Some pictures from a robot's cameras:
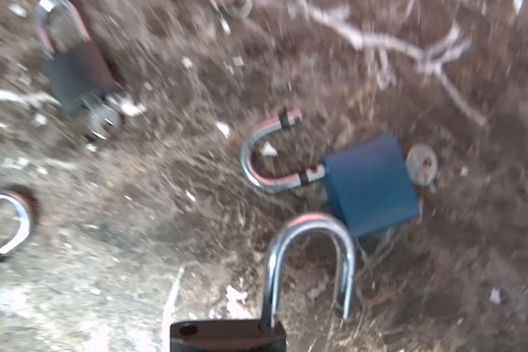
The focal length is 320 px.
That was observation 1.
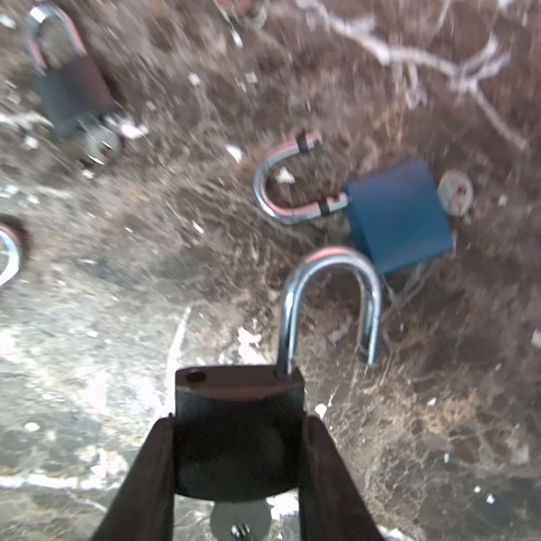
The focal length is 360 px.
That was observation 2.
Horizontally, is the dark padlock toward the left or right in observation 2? Left
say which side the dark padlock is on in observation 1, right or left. Left
